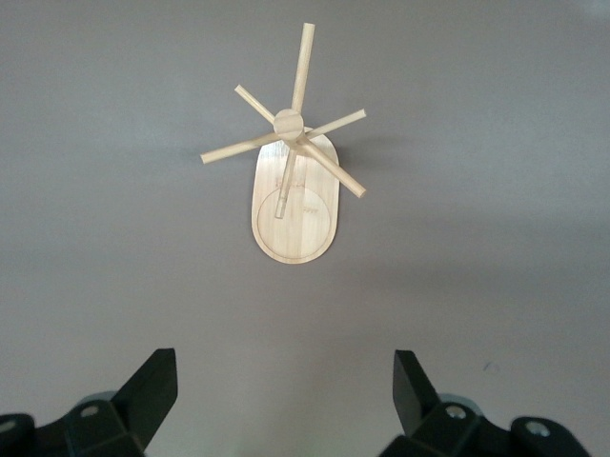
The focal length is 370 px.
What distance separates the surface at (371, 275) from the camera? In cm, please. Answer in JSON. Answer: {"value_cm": 62.2}
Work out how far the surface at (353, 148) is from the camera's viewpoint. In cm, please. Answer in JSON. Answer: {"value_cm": 58.9}
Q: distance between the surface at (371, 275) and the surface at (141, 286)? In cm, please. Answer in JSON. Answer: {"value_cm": 39.1}
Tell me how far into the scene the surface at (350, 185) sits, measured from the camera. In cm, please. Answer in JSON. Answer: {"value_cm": 31.7}
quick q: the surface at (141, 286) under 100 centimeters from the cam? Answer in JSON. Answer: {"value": true}
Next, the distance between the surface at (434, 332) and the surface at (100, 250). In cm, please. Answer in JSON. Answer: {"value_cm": 58.6}
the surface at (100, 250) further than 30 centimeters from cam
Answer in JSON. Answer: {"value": true}
